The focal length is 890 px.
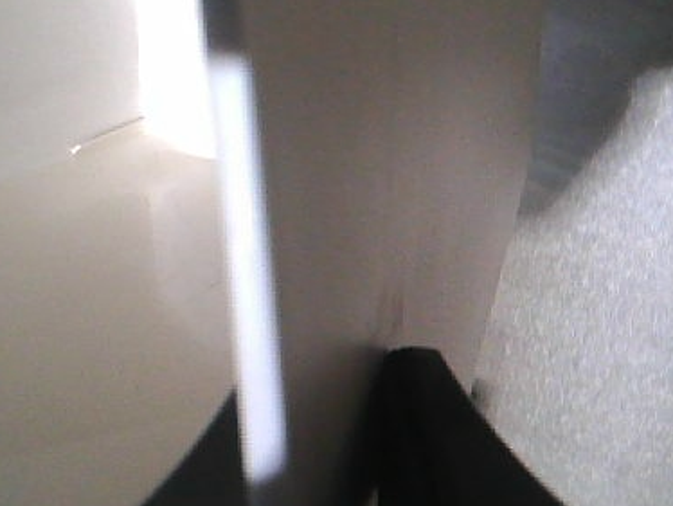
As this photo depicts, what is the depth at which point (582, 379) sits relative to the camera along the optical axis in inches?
26.40

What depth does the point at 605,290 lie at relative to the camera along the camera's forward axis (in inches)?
25.78

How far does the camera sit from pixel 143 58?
0.629 metres

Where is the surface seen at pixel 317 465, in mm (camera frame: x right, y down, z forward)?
(-2, 23, 97)

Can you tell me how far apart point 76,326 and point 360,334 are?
0.289 metres

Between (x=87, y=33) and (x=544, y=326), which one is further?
(x=544, y=326)

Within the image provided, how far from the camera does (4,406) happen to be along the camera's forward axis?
31.8 cm

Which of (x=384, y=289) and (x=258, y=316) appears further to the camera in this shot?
(x=384, y=289)

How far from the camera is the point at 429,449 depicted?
0.091 metres

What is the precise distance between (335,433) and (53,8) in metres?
0.439

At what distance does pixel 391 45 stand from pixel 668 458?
63.6cm

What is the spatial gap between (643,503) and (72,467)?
51.5cm

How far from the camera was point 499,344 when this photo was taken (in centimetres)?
67.1

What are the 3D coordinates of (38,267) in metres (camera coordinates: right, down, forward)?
(-0.138, 0.006, 0.415)

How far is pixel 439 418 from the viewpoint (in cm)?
9.6

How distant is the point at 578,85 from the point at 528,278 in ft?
0.481

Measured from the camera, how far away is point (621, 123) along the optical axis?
638mm

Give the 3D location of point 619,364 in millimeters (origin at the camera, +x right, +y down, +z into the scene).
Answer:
(209, 82, 664)

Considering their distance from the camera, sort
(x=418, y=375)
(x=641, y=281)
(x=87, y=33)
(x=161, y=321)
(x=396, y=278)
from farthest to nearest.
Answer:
(x=641, y=281) > (x=87, y=33) > (x=161, y=321) > (x=396, y=278) > (x=418, y=375)

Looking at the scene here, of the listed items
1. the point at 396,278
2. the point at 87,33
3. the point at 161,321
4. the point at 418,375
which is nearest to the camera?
the point at 418,375

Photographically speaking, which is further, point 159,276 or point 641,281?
point 641,281

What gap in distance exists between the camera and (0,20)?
0.437 metres

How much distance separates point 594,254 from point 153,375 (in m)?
0.405
